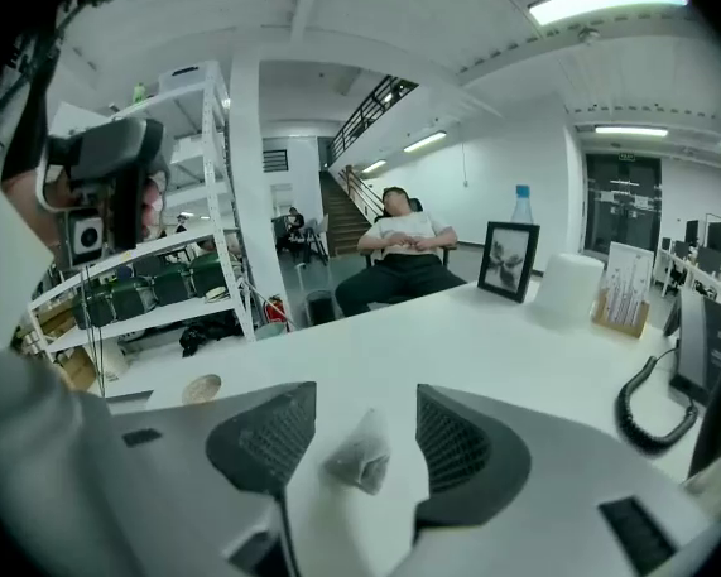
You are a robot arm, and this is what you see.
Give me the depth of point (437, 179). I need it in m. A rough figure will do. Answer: I'd estimate 3.91 m.
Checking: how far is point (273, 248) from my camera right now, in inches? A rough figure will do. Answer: Around 55 in.
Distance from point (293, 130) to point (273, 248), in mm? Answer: Around 7754 mm.
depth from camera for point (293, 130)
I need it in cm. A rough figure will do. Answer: The camera is 602 cm from point (293, 130).
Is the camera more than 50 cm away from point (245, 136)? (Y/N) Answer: Y
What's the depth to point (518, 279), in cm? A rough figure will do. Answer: Roughly 31 cm.
